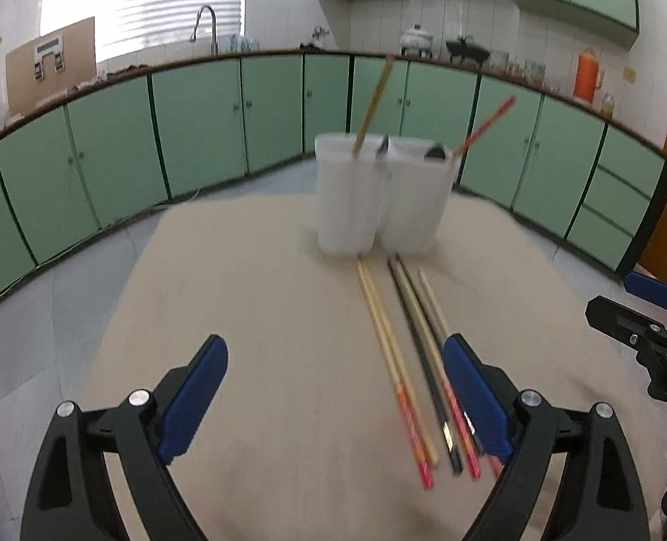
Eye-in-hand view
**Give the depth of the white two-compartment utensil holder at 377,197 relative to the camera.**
0.290 m

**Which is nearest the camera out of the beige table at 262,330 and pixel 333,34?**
the beige table at 262,330

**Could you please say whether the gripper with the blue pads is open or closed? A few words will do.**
It is open.

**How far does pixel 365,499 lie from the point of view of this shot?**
0.147 m

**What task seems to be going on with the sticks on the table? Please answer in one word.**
Sorting

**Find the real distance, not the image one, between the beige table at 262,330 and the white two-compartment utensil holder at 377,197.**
0.171 m

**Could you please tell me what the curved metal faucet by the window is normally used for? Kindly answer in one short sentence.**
It is normally used for supplying running water at a sink.

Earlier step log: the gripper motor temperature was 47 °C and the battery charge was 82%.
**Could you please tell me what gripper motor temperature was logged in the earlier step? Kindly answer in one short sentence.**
The logged gripper motor temperature was 47 °C.

